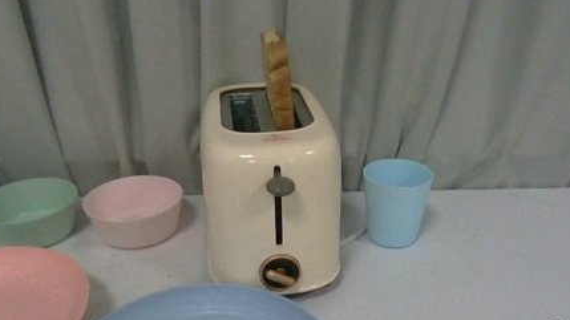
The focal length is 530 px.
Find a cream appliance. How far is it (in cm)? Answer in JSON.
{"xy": [270, 178], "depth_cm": 44.1}
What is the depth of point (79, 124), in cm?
65.3
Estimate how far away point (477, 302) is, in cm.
51.6
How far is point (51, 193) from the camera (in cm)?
67.6
